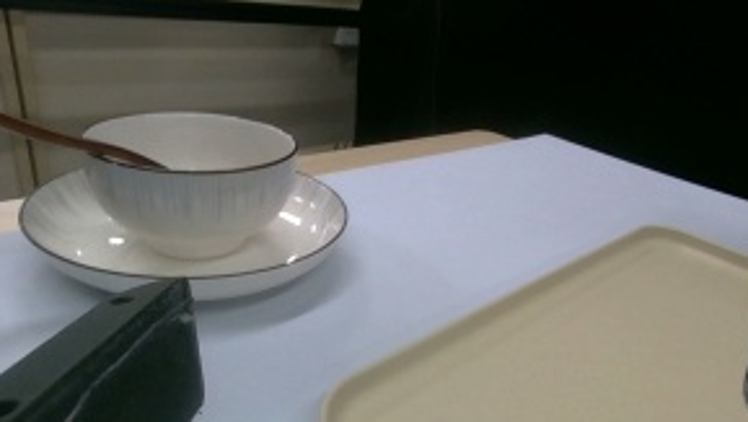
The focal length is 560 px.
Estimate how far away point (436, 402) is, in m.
0.255
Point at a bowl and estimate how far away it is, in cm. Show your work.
Position in the image: (192, 208)
Endpoints: (91, 185), (293, 185)
Size in the image = 293 - 91 = 202 px
Physical size ≈ 10.1 cm
Depth = focal length · physical size / size in the image = 560 · 10.1 / 202 = 28.0 cm
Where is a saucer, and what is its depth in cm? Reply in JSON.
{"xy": [68, 226], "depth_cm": 32.5}
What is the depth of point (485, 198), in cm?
51.5
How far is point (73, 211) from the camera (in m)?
0.336
